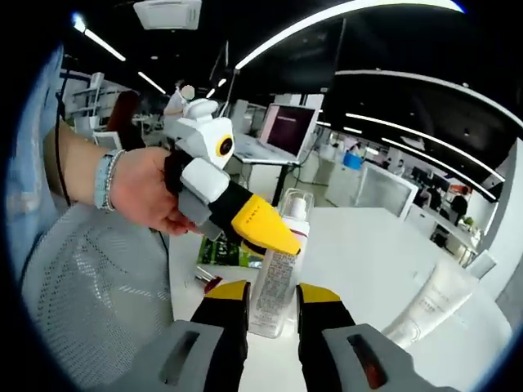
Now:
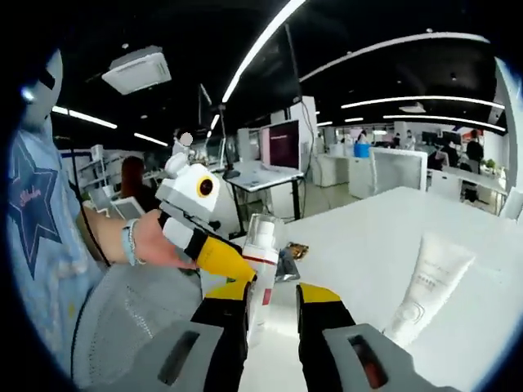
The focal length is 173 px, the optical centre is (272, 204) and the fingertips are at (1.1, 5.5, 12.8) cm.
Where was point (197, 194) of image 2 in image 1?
[215, 150]
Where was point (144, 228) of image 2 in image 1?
[130, 164]
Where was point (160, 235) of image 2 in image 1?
[149, 179]
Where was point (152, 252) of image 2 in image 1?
[127, 199]
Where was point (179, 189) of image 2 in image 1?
[203, 135]
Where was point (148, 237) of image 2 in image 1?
[131, 177]
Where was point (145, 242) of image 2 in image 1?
[124, 182]
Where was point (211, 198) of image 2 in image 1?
[224, 159]
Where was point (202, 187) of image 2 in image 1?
[223, 145]
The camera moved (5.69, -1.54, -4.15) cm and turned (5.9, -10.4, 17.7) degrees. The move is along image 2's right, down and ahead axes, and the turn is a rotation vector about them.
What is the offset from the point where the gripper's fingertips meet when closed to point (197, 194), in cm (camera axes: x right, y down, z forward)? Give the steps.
Match in image 1: (215, 150)
Lens distortion: small
Corrected for the turn = (215, 150) rotated by (-5.9, 10.4, -17.7) degrees = (239, 185)
Disparity in x = 239 - 197 = 42 px
Pixels from centre = 239 - 272 = -33 px
Depth = (focal length * move right - pixels from centre * move ahead) / disparity = (173 * 5.69 - (-33) * (-4.15)) / 42 = (984.37 - 136.95) / 42 = 847.42 / 42 = 20.2 cm
Right of the camera: about -9.4 cm
Down from the camera: about -1.2 cm
Offset = (right, down, depth) - fingertips = (-9.4, -1.2, 20.2) - (1.1, 5.5, 12.8) = (-10.5, -6.7, 7.4) cm
Is that point where the fingertips would close? no
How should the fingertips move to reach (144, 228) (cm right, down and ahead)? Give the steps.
Match in image 1: (130, 164)
Lens distortion: too large to triangulate
Depth: about 17.2 cm
Right of the camera: about -16.1 cm
Down from the camera: about 3.0 cm
Offset = (right, down, depth) - fingertips = (-16.1, 3.0, 17.2) - (1.1, 5.5, 12.8) = (-17.2, -2.5, 4.4) cm
Is that point where the fingertips would close? no
